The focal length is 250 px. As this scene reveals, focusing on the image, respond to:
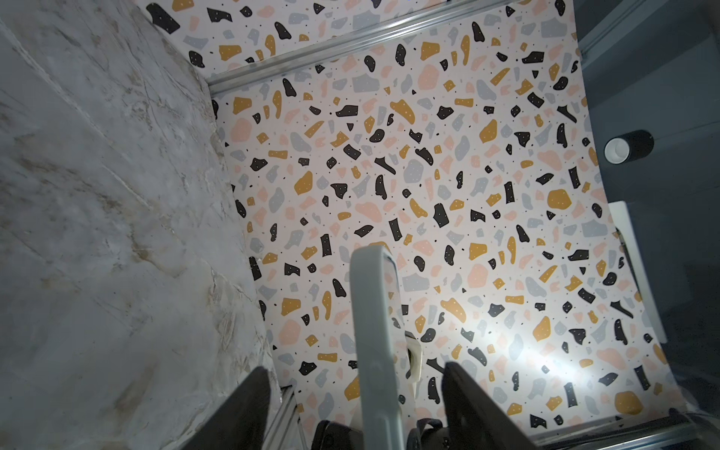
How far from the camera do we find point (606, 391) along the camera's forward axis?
2.059 feet

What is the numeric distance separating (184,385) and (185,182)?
28.1 cm

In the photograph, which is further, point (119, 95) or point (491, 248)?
point (491, 248)

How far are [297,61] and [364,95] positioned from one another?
7.12 inches

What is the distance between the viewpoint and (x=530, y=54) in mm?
648

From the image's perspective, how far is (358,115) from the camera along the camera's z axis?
646 mm

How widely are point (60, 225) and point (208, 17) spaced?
1.507ft

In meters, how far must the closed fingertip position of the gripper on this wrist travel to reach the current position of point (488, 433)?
0.05

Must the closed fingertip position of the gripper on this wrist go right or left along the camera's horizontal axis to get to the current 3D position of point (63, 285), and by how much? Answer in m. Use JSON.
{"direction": "left", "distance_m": 0.251}

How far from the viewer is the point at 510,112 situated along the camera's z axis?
65.7 cm

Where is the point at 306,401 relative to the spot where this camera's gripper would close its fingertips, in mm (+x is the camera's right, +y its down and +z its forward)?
(-122, 335, 526)

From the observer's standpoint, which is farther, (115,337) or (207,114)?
(207,114)

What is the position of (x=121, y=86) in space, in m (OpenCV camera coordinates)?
(-0.310, -0.184, 0.334)

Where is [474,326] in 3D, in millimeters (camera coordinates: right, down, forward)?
(302, 220, 642)

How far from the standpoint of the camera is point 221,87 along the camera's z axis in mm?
626

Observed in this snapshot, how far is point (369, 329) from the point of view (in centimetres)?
8.8

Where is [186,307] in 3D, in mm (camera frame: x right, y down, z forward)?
(-233, 94, 348)

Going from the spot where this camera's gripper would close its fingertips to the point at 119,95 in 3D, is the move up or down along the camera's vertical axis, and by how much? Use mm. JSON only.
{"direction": "up", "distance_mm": 219}

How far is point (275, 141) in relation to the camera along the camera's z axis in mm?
644

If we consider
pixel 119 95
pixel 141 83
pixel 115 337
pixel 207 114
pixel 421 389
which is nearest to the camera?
pixel 115 337

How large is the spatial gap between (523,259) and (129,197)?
800 mm

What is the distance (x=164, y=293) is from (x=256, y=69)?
54.0 cm

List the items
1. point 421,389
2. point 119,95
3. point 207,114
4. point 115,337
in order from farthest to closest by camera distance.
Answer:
1. point 421,389
2. point 207,114
3. point 119,95
4. point 115,337

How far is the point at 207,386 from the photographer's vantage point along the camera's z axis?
1.150 ft

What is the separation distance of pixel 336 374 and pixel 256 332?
0.765 feet

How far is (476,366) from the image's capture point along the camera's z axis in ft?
2.08

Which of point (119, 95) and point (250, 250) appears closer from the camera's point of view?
point (119, 95)
